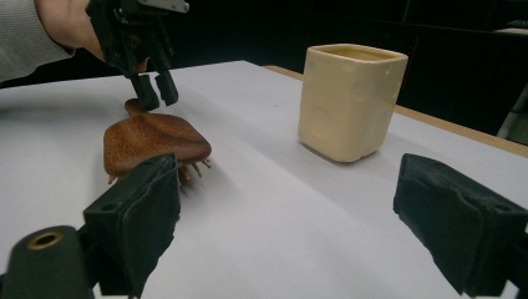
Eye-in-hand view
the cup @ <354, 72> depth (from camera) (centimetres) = 23.9
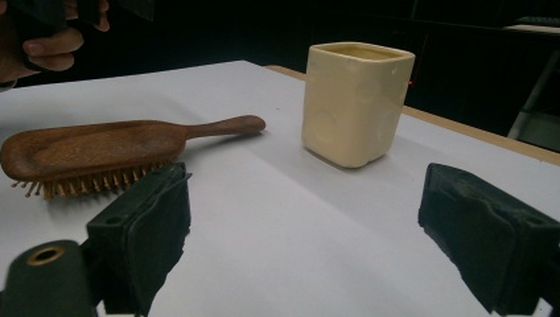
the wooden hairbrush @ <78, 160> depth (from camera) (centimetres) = 22.0
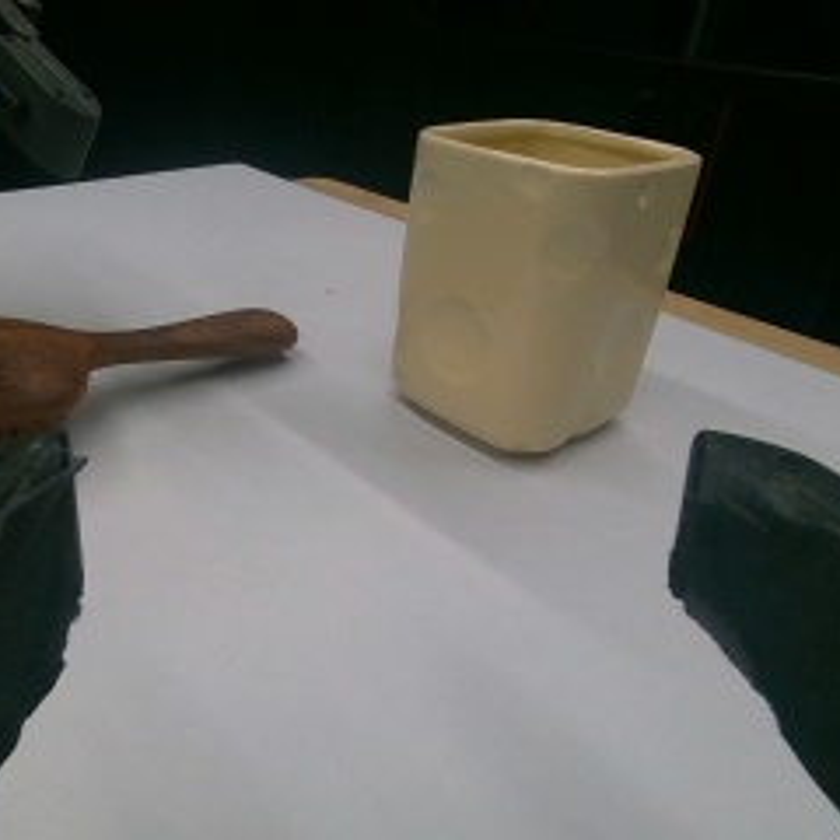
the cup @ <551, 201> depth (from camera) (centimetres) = 23.9
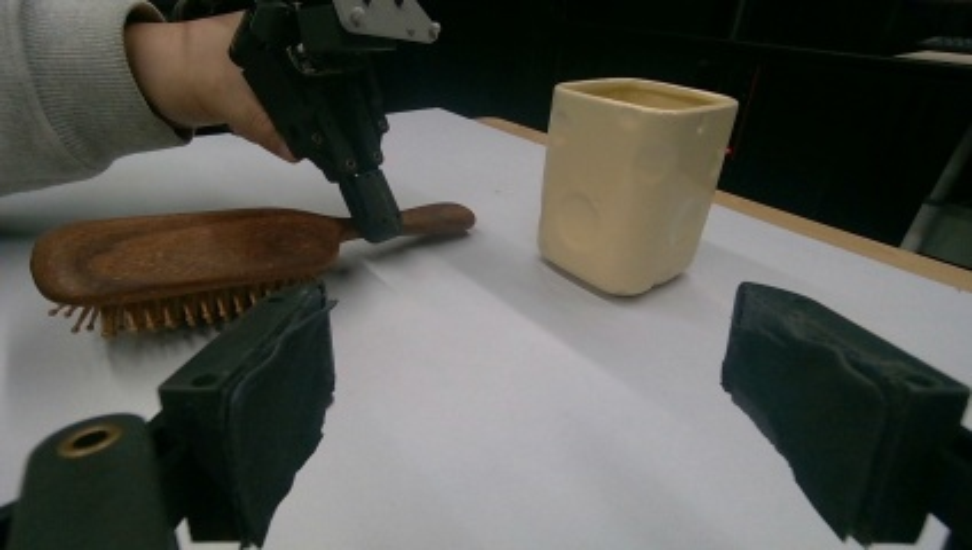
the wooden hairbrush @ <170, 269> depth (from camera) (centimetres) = 22.8
